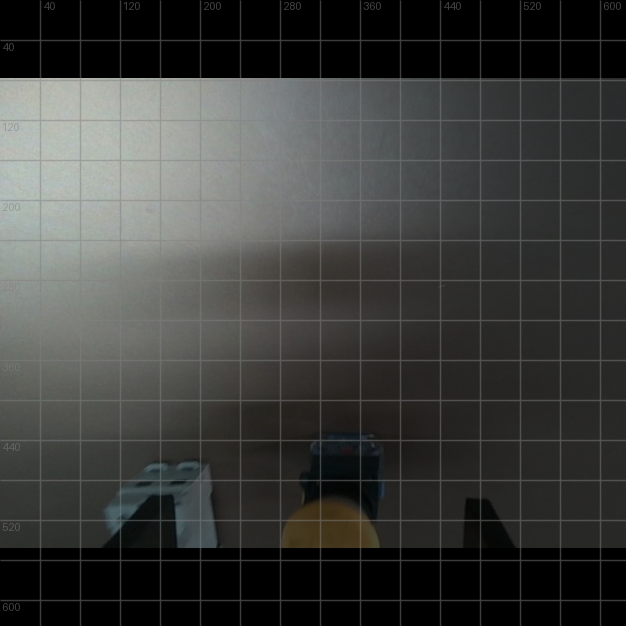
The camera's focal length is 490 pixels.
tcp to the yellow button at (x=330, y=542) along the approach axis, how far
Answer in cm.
2.0 cm
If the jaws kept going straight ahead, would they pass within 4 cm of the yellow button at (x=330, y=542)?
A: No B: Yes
B
